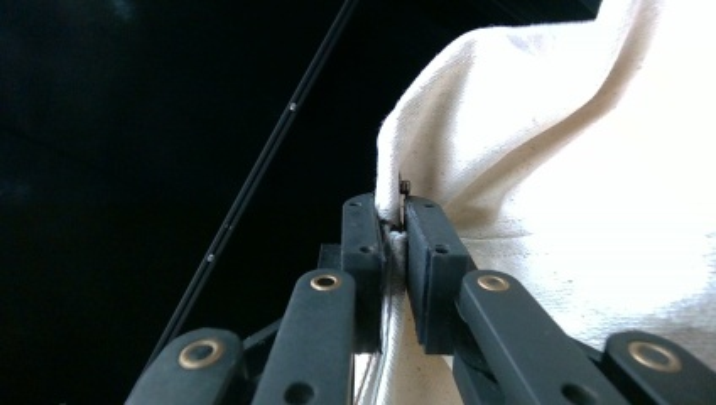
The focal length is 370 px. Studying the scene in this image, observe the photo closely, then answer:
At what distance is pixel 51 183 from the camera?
100.8 cm

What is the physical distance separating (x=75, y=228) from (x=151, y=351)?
41.7 cm

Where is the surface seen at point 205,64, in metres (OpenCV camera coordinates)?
(-0.456, -0.412, 1.095)

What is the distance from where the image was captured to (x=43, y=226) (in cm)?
100.6

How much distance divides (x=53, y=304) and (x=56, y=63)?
67.1 cm

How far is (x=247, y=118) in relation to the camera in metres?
1.135

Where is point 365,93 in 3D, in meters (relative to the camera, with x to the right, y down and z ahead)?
(0.028, -0.371, 1.255)

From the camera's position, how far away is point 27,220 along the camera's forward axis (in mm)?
998

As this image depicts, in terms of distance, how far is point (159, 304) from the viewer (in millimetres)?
1081

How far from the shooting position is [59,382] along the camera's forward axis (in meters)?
1.033

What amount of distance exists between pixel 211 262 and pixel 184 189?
23.2cm

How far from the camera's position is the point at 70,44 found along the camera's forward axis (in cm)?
101.0

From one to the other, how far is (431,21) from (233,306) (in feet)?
3.876

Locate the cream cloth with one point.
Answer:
[573,210]

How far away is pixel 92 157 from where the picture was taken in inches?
40.51
